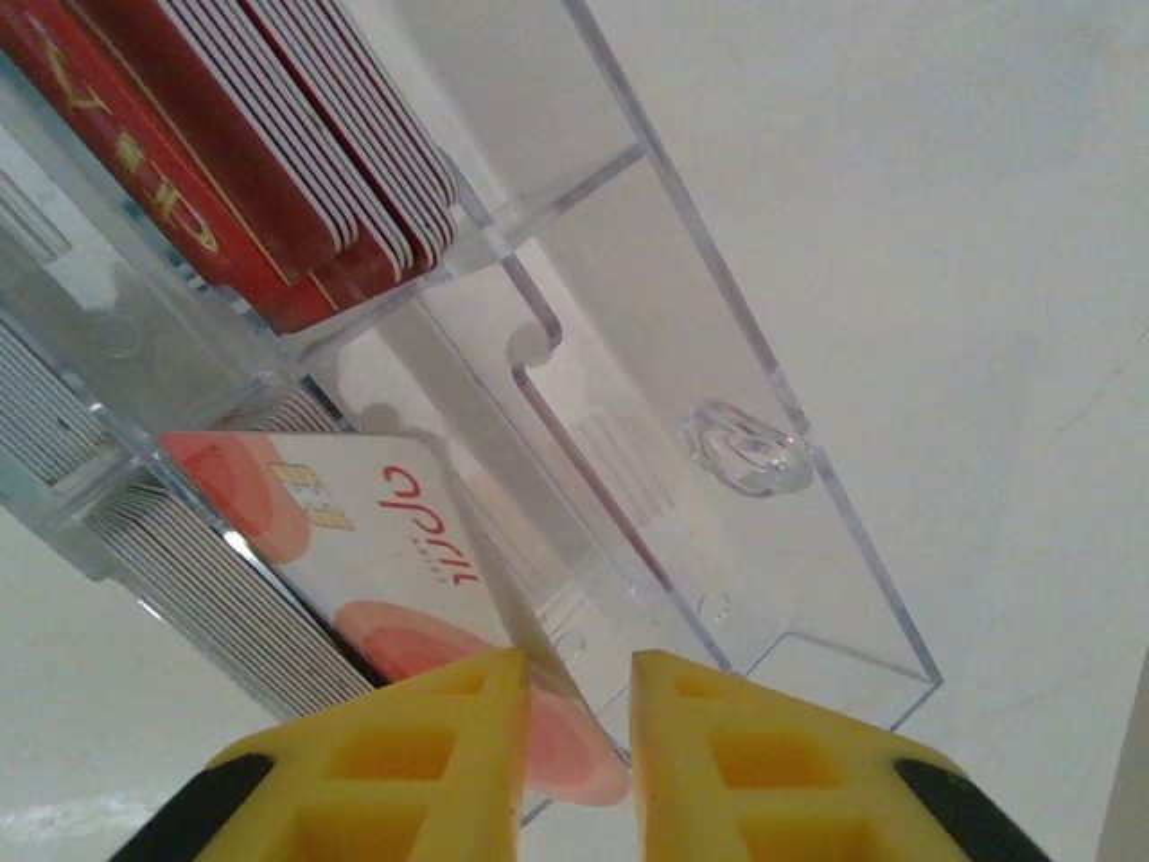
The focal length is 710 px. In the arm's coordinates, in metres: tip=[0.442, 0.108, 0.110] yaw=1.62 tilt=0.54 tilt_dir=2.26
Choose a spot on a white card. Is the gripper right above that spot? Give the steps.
White card: at (361, 539)
Going straight down, the gripper lands at: (581, 683)
Offset right in the picture ≈ -0.025 m
Offset up in the picture ≈ 0.020 m
Picture right, in the arm's axes = (cos(yaw), sin(yaw)) = (cos(1.62), sin(1.62)) = (-0.049, 0.999)
Picture up, in the arm's axes = (-sin(yaw), cos(yaw)) = (-0.999, -0.049)
Move = offset right × picture right + offset up × picture up = -0.025 × (-0.049, 0.999) + 0.020 × (-0.999, -0.049) = (-0.019, -0.026) m
New position = tip + move = (0.442, 0.108) + (-0.019, -0.026) = (0.423, 0.082) m
Distance to move = √((-0.019)² + (-0.026)²) = 0.032 m
Lined up (within 0.02 m)? 0.032 ≥ 0.02, so no
